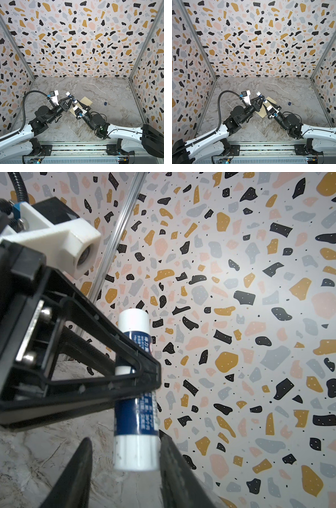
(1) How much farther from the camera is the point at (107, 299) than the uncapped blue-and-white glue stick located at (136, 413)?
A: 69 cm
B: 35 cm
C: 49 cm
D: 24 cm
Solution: A
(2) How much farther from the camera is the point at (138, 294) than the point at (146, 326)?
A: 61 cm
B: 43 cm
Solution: A
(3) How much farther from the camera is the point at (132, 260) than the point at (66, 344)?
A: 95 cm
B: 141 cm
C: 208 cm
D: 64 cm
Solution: D
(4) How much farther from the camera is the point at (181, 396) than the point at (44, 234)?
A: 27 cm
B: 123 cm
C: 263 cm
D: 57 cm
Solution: D
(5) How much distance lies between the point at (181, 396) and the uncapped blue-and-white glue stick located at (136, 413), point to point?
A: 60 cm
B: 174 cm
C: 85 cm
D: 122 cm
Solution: A
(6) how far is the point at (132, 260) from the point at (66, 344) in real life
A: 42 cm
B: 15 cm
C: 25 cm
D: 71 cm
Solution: D
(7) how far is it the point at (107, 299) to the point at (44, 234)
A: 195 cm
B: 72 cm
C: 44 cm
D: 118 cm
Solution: B
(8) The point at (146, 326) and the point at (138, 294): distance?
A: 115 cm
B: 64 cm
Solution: B
